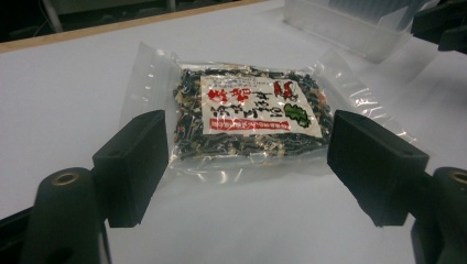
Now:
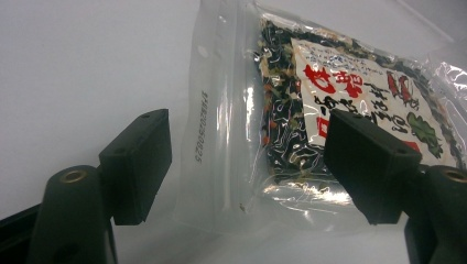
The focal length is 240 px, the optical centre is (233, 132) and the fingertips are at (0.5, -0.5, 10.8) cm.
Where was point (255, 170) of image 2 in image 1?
[172, 156]
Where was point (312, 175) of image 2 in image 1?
[205, 152]
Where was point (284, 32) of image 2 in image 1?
[196, 73]
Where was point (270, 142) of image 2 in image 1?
[179, 139]
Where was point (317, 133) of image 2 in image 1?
[209, 127]
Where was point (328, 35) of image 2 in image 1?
[230, 68]
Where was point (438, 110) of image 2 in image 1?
[316, 98]
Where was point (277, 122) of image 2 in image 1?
[183, 127]
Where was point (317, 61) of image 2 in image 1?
[218, 85]
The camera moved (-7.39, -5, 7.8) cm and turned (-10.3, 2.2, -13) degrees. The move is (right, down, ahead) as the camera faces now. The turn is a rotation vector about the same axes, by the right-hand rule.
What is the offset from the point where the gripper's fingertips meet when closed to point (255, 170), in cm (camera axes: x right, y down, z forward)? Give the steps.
Match in image 1: (172, 156)
Lens distortion: small
With the camera's turn undone = (172, 156) rotated by (10.3, -2.2, 13) degrees = (163, 98)
Shift in x = 163 - 255 = -92 px
Pixels from centre = 163 - 233 = -70 px
Depth = (focal length * move right - pixels from centre * move ahead) / shift = (240 * (-7.39) - (-70) * 7.8) / (-92) = (-1773.6 - (-546)) / (-92) = -1227.6 / (-92) = 13.3 cm
Right of the camera = (x - centre x) * depth / focal length = (255 - 233) * 13.3 / 240 = 1.2 cm
Down from the camera = (y - centre y) * depth / focal length = (170 - 132) * 13.3 / 240 = 2.1 cm
From the fingertips = (right, down, depth) - fingertips = (1.2, 2.1, 13.3) - (0.5, -0.5, 10.8) = (0.7, 2.6, 2.5) cm
If I closed now, would that point be between the fingertips? no
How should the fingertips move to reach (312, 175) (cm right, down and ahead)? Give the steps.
Match in image 1: (205, 152)
Lens distortion: small
With the camera's turn undone = (205, 152) rotated by (10.3, -2.2, 13) degrees = (197, 101)
Shift in x = 197 - 312 = -115 px
Pixels from centre = 197 - 233 = -36 px
Depth = (focal length * move right - pixels from centre * move ahead) / shift = (240 * (-7.39) - (-36) * 7.8) / (-115) = (-1773.6 - (-280.8)) / (-115) = -1492.8 / (-115) = 13.0 cm
Right of the camera = (x - centre x) * depth / focal length = (312 - 233) * 13.0 / 240 = 4.3 cm
Down from the camera = (y - centre y) * depth / focal length = (175 - 132) * 13.0 / 240 = 2.3 cm
From the fingertips = (right, down, depth) - fingertips = (4.3, 2.3, 13.0) - (0.5, -0.5, 10.8) = (3.8, 2.8, 2.2) cm
If I closed now, would that point be between the fingertips? no
